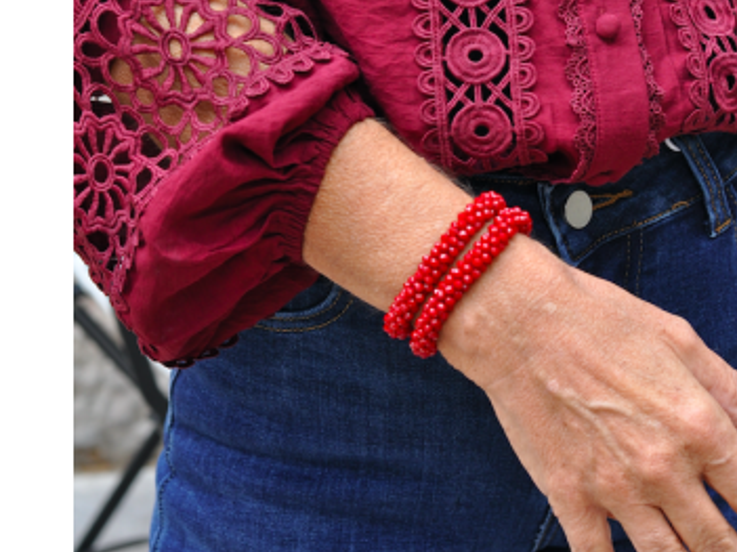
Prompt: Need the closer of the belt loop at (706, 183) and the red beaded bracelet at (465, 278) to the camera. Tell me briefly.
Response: the red beaded bracelet

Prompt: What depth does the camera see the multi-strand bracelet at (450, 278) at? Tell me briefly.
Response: About 0.562 meters from the camera.

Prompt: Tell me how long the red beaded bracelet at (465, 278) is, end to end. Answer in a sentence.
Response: I'd say 0.069 meters.

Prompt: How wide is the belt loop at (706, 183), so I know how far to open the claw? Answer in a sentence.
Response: It's about 0.011 meters across.

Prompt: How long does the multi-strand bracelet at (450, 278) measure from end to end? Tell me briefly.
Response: 0.067 meters.

